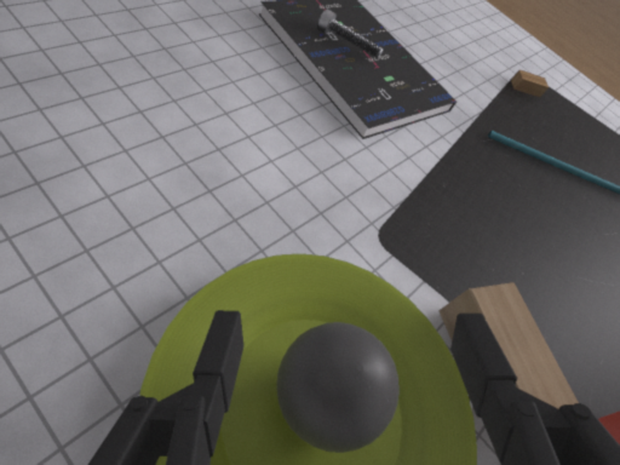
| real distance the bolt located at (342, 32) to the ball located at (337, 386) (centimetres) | 32.6 |
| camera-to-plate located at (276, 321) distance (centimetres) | 23.2 |
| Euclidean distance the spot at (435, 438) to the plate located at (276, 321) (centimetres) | 10.3 |
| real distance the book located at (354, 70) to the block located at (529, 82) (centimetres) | 22.2 |
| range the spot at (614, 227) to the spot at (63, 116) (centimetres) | 45.9 |
